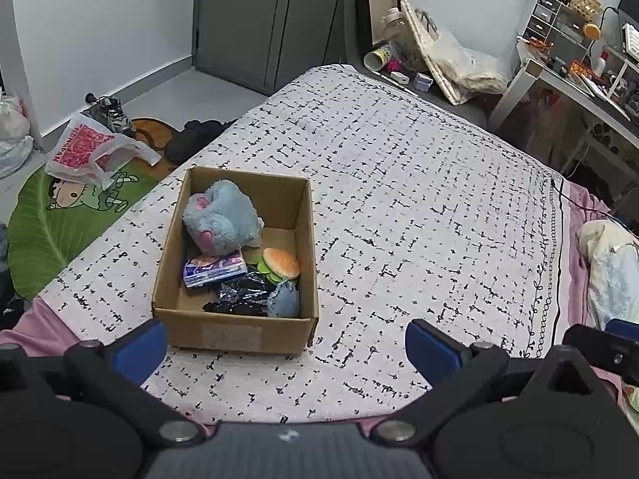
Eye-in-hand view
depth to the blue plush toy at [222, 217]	383 mm
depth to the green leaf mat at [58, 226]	960 mm
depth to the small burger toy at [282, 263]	411 mm
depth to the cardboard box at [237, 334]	334 mm
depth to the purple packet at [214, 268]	400 mm
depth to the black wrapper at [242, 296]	395 mm
